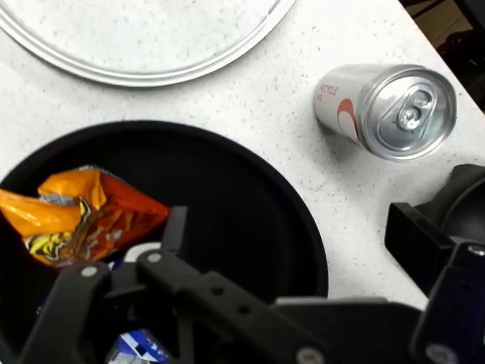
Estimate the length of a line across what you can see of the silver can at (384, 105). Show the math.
Real size ≈ 5.4 cm
Opposite edges: (384, 157), (385, 64)
Size in the image = sqrt((385 - 384)^2 + (157 - 64)^2) = 93 px
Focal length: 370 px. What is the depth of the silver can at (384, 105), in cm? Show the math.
Depth = focal length * real size / size in the image = 370 * 5.4 / 93 = 21.5 cm
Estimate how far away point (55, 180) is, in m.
0.262
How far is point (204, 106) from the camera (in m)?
0.309
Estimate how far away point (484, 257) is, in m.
0.105
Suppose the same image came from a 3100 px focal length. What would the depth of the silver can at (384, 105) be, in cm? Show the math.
Depth = focal length * real size / size in the image = 3100 * 5.4 / 93 = 180.0 cm
